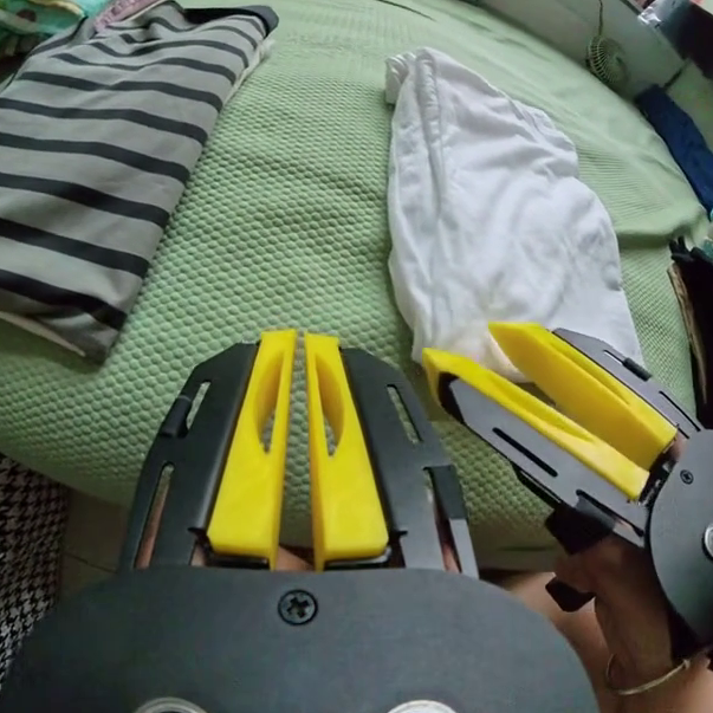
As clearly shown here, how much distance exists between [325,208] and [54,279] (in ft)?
0.664

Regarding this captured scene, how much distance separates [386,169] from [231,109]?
0.156m

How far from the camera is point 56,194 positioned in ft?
0.488

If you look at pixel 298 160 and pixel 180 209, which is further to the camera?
pixel 298 160

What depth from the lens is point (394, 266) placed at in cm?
24.2

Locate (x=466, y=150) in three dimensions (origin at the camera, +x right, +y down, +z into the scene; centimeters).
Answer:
(11.4, -19.8, 28.4)

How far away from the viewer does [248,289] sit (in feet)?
0.708

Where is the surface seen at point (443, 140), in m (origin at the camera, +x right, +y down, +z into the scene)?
(0.088, -0.200, 0.271)

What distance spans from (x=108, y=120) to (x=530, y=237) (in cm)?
36.9

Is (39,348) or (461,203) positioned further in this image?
(461,203)

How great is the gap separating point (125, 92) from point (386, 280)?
0.268 metres

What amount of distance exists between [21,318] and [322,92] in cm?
33.9

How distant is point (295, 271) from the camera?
22.9 centimetres

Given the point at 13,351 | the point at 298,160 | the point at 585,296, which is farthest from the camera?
the point at 585,296

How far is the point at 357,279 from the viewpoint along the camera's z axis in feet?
0.808

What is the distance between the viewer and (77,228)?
161mm

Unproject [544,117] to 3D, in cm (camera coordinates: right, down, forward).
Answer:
(30.2, -35.6, 39.1)

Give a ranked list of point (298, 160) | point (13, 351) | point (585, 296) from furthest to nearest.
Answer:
point (585, 296) > point (298, 160) > point (13, 351)

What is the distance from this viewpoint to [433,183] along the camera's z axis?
0.850 ft

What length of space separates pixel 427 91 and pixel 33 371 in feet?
1.367

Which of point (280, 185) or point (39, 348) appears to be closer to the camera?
point (39, 348)

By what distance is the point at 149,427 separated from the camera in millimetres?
181

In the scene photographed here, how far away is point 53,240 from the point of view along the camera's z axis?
0.153 meters
